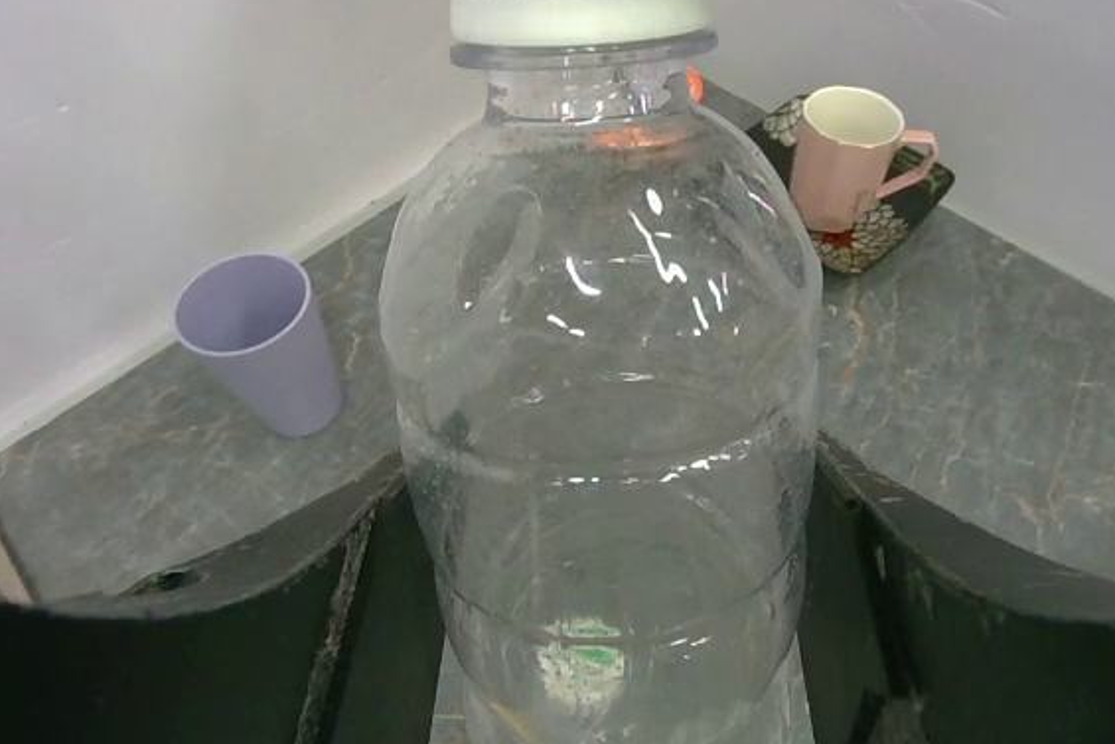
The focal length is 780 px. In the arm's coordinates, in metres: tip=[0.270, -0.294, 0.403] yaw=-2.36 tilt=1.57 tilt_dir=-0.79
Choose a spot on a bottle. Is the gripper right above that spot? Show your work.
Bottle: pixel (598, 300)
Going straight down, the gripper lands at: (626, 434)
Offset right in the picture ≈ -0.003 m
Offset up in the picture ≈ -0.020 m (as if seen from straight overhead; perspective puts the point's pixel above the landing spot)
Picture right, in the arm's axes = (cos(yaw), sin(yaw)) = (cos(-2.36), sin(-2.36)) = (-0.710, -0.704)
Picture up, in the arm's axes = (-sin(yaw), cos(yaw)) = (0.704, -0.710)
Move = offset right * picture right + offset up * picture up = -0.003 * (-0.710, -0.704) + (-0.020) * (0.704, -0.710) = (-0.012, 0.016) m
Target = tip + move = (0.270, -0.294) + (-0.012, 0.016) = (0.258, -0.278) m
Distance to move = sqrt((-0.012)^2 + 0.016^2) = 0.02000 m
Lined up (within 0.02 m)? 0.02000 >= 0.02, so no
